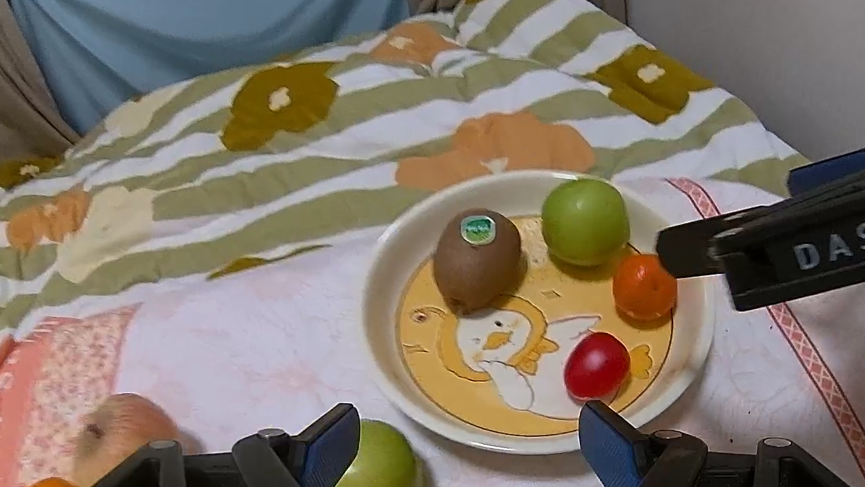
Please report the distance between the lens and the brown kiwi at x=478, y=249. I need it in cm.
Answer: 28.0 cm.
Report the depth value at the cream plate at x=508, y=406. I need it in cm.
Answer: 25.4 cm.
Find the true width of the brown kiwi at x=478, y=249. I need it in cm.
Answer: 5.8 cm.
